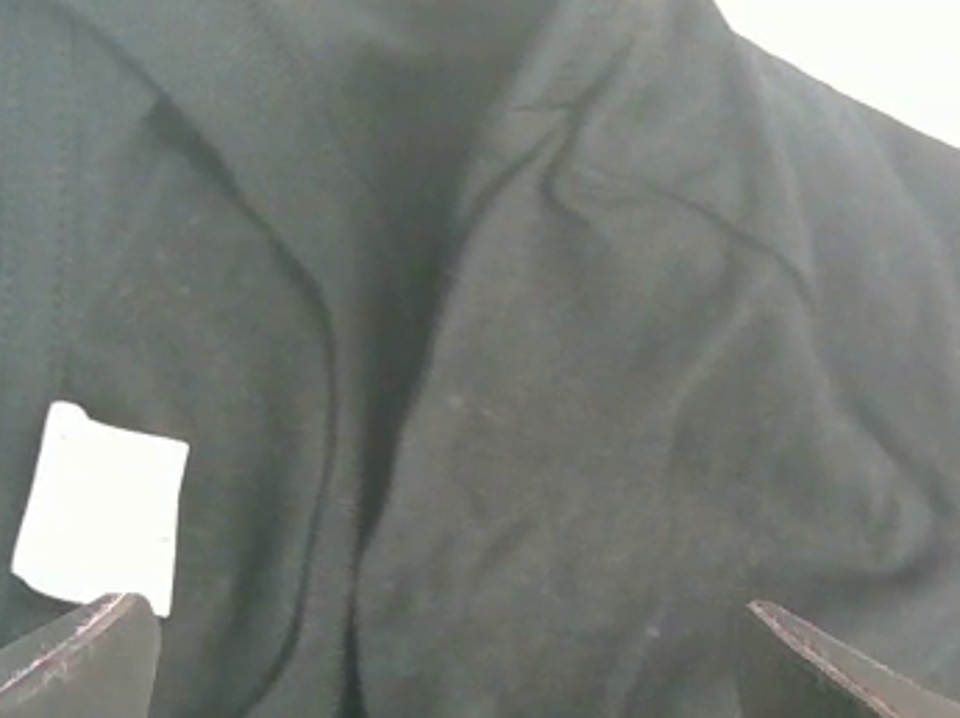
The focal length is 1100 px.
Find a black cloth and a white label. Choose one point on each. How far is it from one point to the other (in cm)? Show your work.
Black cloth: at (340, 154), depth ≈ 19.4 cm
White label: at (98, 524), depth ≈ 18.6 cm
Offset across the image ≈ 7.7 cm
Depth offset = 19.4 − 18.6 = 0.8 cm
Total distance = √(offset across the image² + depth offset²) = √(7.7² + 0.8²) = 7.7 cm
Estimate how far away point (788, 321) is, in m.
0.231
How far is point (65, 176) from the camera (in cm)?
17.1
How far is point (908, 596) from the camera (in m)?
0.288
